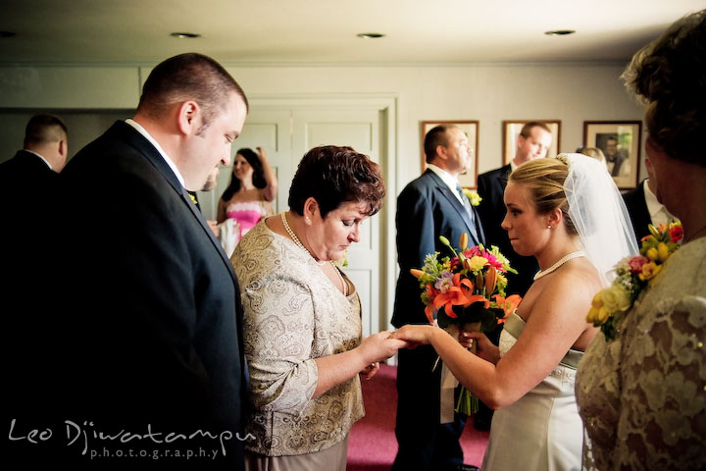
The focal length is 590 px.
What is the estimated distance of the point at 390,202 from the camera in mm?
6539

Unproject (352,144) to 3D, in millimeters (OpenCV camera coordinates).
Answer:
(-6, -1039, 6703)

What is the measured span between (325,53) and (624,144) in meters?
3.43

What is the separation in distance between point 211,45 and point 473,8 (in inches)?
104

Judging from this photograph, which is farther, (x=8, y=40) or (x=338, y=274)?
(x=8, y=40)

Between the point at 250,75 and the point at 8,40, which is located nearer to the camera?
the point at 8,40

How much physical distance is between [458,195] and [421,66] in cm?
292

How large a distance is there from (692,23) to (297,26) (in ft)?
14.1

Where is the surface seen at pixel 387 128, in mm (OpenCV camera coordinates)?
(389, -1199, 6535)

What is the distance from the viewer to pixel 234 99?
153 centimetres

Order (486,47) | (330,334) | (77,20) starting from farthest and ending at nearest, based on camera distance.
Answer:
(486,47) > (77,20) > (330,334)

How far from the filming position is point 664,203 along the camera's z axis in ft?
3.71

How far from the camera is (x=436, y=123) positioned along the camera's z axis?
6.45m

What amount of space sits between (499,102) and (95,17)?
4.08 meters

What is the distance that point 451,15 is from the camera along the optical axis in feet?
15.1

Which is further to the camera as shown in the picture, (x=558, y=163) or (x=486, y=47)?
(x=486, y=47)

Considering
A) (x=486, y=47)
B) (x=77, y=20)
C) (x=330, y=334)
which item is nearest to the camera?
(x=330, y=334)

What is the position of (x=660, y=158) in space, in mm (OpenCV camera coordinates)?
(570, -143, 1085)

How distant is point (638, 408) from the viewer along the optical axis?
103cm

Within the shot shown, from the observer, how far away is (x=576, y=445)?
188cm

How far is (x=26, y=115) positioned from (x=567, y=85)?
20.4 feet

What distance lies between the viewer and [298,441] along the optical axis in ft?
5.67

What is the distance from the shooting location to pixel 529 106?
645cm
